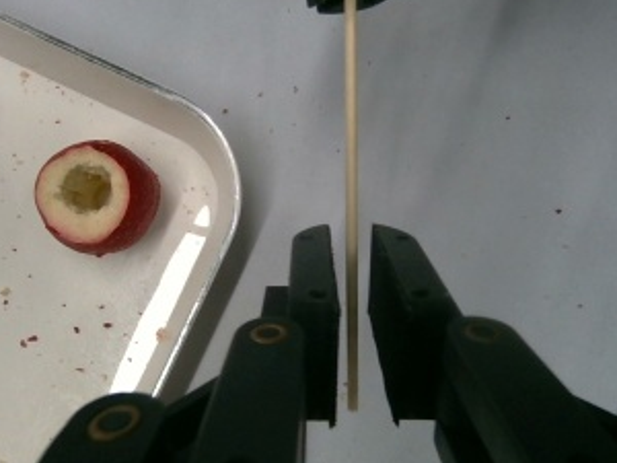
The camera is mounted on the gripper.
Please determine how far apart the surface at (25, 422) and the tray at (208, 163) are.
9.4 centimetres
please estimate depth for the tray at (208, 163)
13.5 centimetres
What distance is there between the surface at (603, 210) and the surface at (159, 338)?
14.2 centimetres
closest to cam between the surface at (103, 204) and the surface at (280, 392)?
The surface at (280, 392)
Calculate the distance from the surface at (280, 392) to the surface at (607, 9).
16.2 centimetres
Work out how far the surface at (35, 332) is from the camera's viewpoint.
13.1 centimetres
